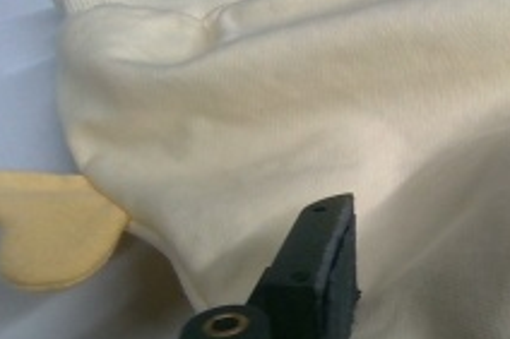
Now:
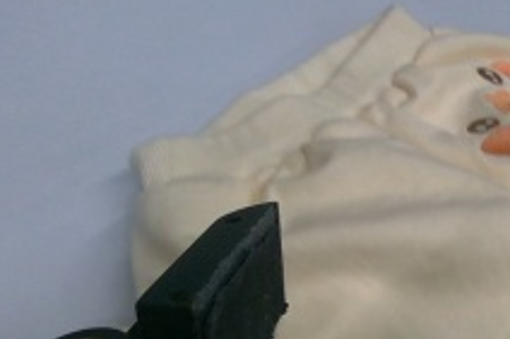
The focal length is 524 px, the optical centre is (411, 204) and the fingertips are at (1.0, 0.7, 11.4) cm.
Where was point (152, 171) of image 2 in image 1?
[78, 0]
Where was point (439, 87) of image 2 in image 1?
out of view
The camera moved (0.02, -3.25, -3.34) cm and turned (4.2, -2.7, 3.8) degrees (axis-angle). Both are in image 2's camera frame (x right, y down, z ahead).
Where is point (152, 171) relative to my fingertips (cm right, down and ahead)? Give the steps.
In image 1: (78, 0)
Lens distortion: small
With the camera's turn undone = (78, 0) rotated by (-4.2, 2.7, -3.8) degrees = (108, 68)
Disparity in y = 68 − 171 = -103 px
Pixels from centre = 68 − 204 = -136 px
Depth = (focal length × move down − pixels from centre × move ahead) / disparity = (524 × (-3.25) − (-136) × (-3.34)) / (-103) = (-1703 − 454.24) / (-103) = -2157.24 / (-103) = 20.9 cm
Right of the camera = (x − centre x) × depth / focal length = (152 − 411) × 20.9 / 524 = -10.3 cm
Down from the camera = (y − centre y) × depth / focal length = (171 − 204) × 20.9 / 524 = -1.3 cm
From the fingertips = (right, down, depth) − fingertips = (-10.3, -1.3, 20.9) − (1.0, 0.7, 11.4) = (-11.3, -2.0, 9.5) cm
Between the fingers? no
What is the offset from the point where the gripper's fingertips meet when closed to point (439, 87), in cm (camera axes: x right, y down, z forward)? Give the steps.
In image 1: out of view, so can't triangulate
Estimated depth ≈ 26.6 cm
Right of the camera = (x − centre x) × depth / focal length = (439 − 411) × 26.6 / 524 = 1.4 cm
Down from the camera = (y − centre y) × depth / focal length = (87 − 204) × 26.6 / 524 = -5.9 cm
From the fingertips = (right, down, depth) − fingertips = (1.4, -5.9, 26.6) − (1.0, 0.7, 11.4) = (0.4, -6.6, 15.2) cm
Between the fingers? no
